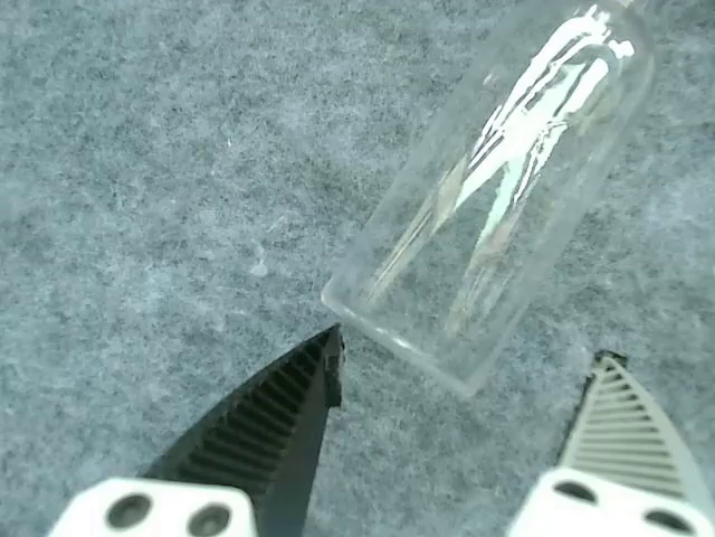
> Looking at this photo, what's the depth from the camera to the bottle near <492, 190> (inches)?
I'd estimate 5.5 in.
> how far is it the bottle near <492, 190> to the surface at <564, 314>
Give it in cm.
Around 3.9 cm, point to point.
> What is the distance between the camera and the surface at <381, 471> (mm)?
I'd estimate 133 mm.
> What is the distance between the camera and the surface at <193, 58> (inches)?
Its depth is about 6.0 in.
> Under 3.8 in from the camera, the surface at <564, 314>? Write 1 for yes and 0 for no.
0
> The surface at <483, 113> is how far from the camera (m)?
Close to 0.143 m.
